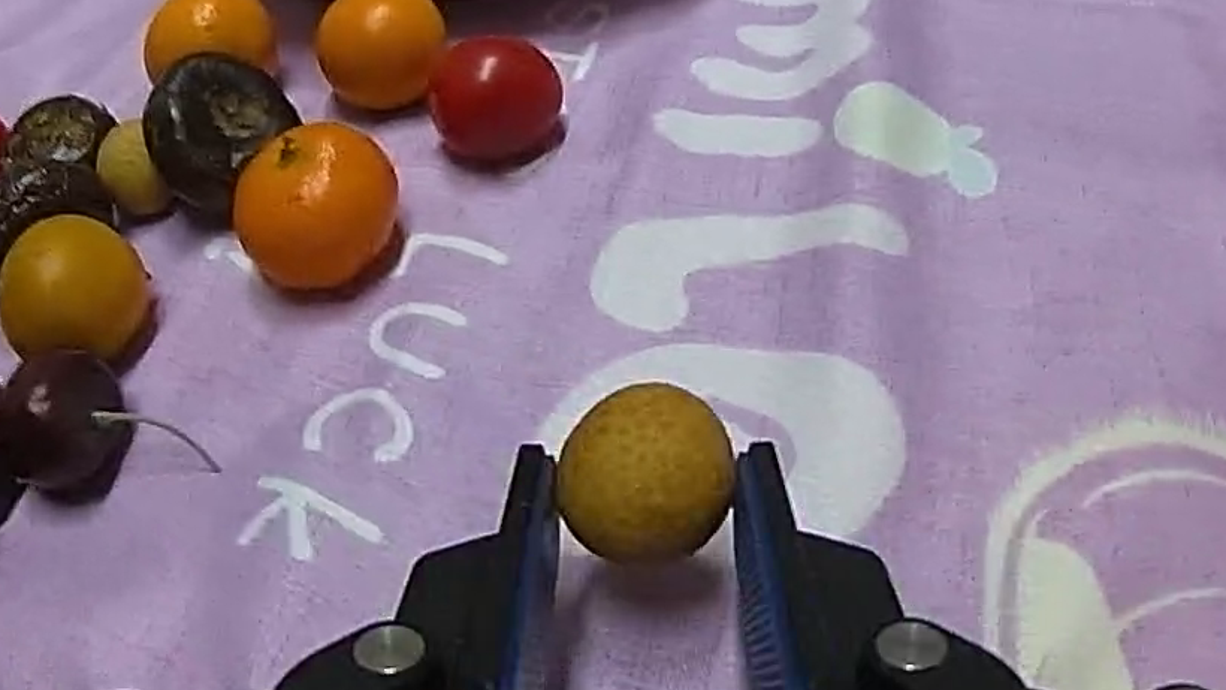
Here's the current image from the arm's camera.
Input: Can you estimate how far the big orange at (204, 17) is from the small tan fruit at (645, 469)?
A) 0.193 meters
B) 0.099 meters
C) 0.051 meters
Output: A
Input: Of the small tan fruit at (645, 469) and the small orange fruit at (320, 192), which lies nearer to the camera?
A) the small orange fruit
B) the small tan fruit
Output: B
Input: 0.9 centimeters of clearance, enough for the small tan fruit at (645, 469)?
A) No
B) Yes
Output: A
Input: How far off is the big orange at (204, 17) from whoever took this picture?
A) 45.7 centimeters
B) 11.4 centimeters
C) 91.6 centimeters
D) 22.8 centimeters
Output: D
